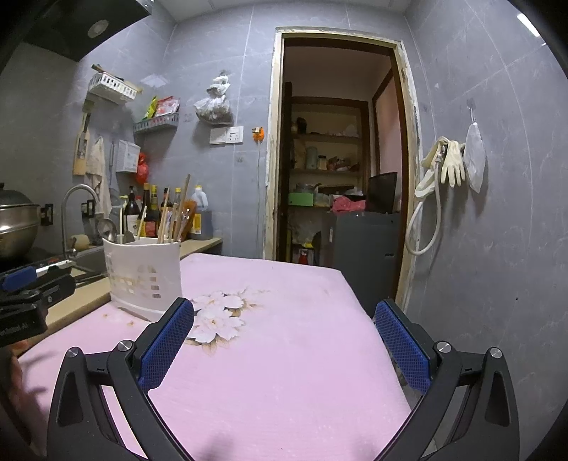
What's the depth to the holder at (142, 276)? 28.0 cm
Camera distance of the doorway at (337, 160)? 215.5 cm
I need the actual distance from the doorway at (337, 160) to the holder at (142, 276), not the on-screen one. 221.6 cm
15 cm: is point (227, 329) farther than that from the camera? yep
